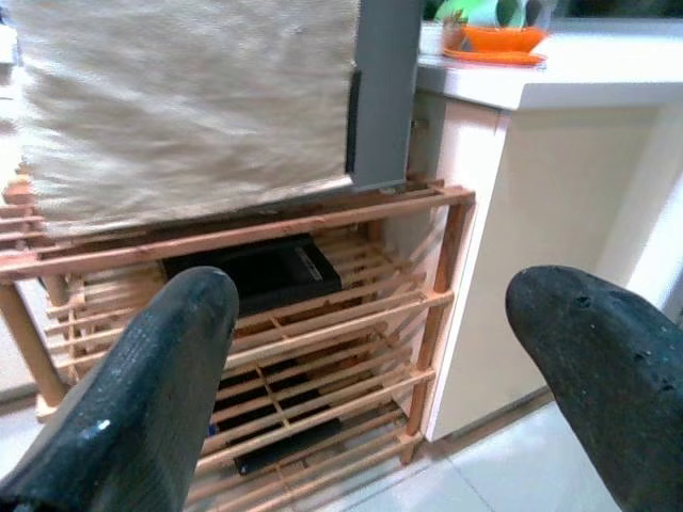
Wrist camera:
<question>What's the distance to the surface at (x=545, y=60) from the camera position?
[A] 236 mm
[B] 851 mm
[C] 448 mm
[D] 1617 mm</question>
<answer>[B]</answer>
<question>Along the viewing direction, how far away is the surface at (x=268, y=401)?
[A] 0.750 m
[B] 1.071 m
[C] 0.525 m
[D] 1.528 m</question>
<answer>[A]</answer>
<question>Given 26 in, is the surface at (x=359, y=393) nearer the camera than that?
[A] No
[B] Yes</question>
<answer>[A]</answer>
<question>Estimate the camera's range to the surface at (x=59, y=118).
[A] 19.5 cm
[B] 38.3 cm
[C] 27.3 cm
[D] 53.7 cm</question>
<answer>[B]</answer>
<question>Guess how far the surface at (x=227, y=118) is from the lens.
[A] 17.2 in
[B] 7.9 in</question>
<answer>[A]</answer>
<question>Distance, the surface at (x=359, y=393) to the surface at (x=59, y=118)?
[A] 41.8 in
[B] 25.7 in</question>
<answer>[B]</answer>
